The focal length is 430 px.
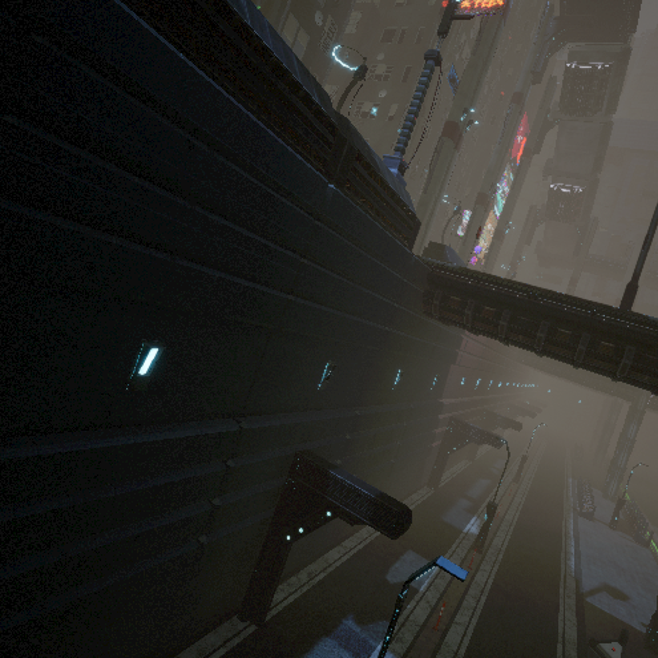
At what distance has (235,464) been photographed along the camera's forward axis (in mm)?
10446

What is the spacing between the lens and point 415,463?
24.1 metres

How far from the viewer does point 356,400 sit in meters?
15.5

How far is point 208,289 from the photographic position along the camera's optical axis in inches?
313

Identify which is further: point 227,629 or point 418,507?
point 418,507

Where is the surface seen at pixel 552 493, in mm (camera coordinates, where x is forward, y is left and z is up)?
(36750, -19807, -14541)

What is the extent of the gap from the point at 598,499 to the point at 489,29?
4204 centimetres

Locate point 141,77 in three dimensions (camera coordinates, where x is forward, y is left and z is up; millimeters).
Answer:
(5806, 2501, 3390)

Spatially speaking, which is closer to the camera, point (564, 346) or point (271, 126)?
point (271, 126)

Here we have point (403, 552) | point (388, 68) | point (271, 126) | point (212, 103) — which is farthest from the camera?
point (388, 68)

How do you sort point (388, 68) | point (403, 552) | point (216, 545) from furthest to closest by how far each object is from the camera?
point (388, 68)
point (403, 552)
point (216, 545)

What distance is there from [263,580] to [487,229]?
55025 millimetres

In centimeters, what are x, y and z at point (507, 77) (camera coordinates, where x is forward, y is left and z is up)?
(4661, -2086, 2940)

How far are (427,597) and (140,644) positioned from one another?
34.7ft

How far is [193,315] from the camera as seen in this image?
8.17 metres

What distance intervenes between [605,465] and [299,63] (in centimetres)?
6769

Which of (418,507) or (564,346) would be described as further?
(418,507)

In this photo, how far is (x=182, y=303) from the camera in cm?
761

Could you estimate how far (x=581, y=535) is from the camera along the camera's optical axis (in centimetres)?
2874

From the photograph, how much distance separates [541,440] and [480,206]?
1861 inches

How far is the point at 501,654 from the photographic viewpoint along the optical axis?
14535 millimetres

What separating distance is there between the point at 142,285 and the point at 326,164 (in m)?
5.39

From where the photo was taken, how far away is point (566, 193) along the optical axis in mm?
46185
